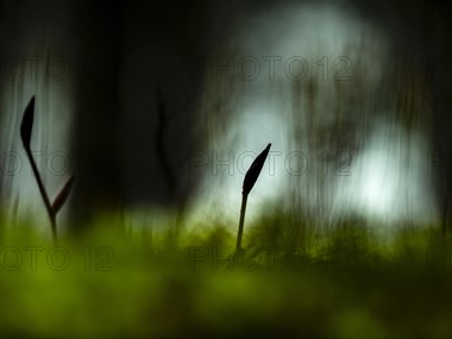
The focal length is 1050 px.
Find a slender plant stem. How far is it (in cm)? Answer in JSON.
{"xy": [44, 196], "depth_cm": 54.5}
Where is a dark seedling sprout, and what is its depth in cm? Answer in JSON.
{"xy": [41, 187], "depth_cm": 54.2}
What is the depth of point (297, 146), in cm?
56.7
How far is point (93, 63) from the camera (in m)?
0.709
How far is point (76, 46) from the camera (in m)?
0.703
